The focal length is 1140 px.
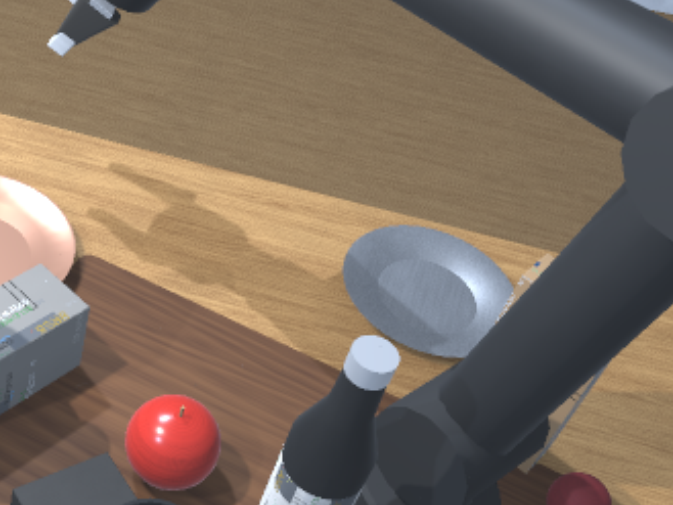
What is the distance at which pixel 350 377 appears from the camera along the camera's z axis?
70.8cm

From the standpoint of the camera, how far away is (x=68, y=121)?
2630mm

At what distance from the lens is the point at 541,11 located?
2.225 feet

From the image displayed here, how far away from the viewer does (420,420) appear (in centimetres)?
81.1

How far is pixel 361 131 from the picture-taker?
2.892 m

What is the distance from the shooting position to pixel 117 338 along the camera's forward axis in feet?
3.154

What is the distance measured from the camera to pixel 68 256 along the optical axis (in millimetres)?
987
